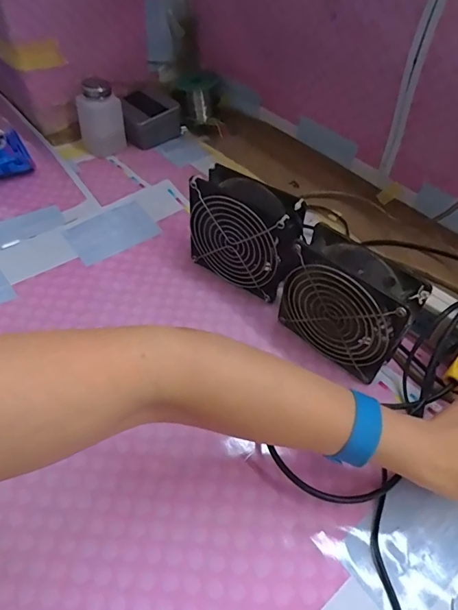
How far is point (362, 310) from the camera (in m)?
0.389
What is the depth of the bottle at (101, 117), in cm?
65.1
